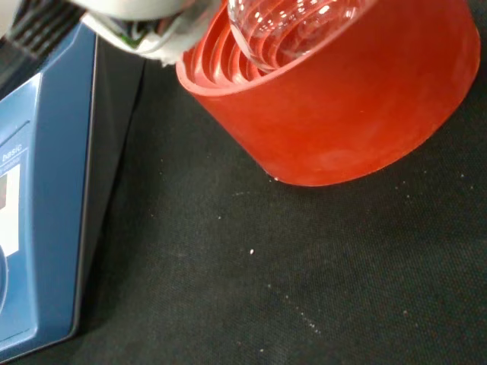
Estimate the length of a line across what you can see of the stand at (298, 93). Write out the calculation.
Physical size ~ 8.6 cm
Opposite edges: (190, 93), (467, 93)
Size in pixels = 467 - 190 = 277 px
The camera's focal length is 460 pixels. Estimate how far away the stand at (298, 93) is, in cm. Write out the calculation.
Distance = focal length * physical size / size in pixels = 460 * 8.6 / 277 = 14.3 cm
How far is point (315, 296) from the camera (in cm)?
13.5
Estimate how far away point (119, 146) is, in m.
0.257
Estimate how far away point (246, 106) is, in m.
0.137
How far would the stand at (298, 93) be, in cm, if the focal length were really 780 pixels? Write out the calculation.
Distance = focal length * physical size / size in pixels = 780 * 8.6 / 277 = 24.2 cm
